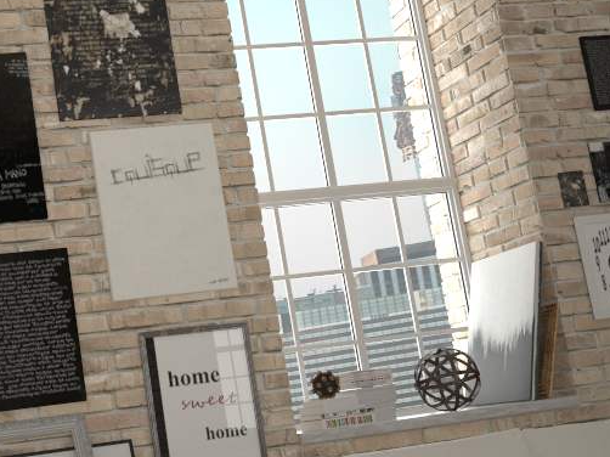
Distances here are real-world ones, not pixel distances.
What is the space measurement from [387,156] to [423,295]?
2.60 feet

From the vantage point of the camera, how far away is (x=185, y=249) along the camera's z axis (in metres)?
4.88

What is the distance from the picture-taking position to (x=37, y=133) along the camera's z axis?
15.7 feet

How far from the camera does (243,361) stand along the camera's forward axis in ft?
16.1

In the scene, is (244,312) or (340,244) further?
(340,244)

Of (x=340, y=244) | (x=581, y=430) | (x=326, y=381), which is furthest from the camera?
(x=340, y=244)

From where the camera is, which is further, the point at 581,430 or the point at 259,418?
the point at 259,418

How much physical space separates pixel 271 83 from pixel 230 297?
157cm

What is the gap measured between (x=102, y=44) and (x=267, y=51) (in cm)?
134

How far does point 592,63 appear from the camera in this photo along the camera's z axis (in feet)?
19.5

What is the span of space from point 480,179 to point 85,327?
8.01 feet

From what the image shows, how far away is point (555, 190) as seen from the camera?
226 inches

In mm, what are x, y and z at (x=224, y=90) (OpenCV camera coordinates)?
(-380, -651, 5160)

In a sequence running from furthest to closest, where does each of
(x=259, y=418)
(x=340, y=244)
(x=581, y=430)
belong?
(x=340, y=244)
(x=259, y=418)
(x=581, y=430)

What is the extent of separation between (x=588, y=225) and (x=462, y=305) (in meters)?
0.82

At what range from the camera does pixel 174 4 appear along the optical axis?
5167mm

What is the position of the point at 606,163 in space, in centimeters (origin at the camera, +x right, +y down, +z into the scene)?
(147, -32, 586)

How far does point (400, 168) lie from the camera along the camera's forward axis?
6.24m

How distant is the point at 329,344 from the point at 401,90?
5.01 ft

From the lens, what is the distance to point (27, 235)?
15.2 ft

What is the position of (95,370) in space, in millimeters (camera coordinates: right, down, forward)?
(-901, 617, 4639)

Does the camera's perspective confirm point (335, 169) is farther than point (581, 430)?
Yes

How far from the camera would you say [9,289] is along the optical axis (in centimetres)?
454
